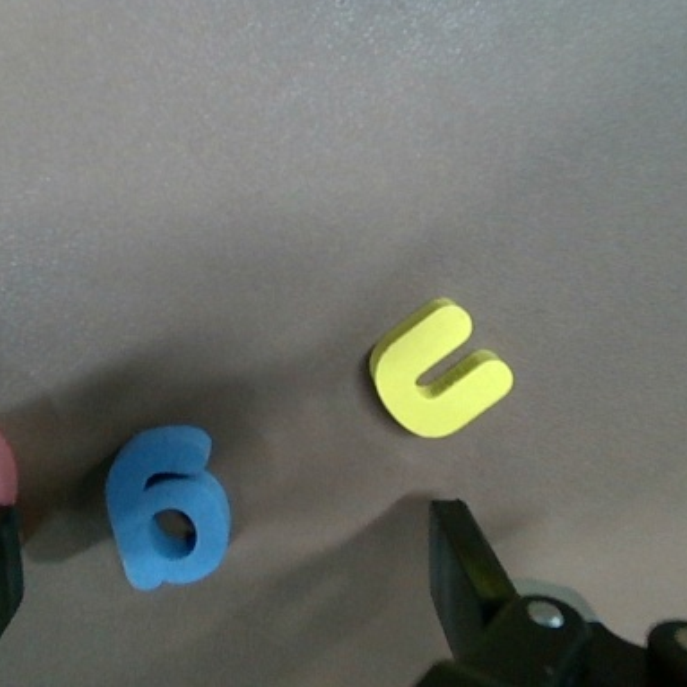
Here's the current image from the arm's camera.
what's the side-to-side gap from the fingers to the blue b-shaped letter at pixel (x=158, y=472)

0.5 inches to the left.

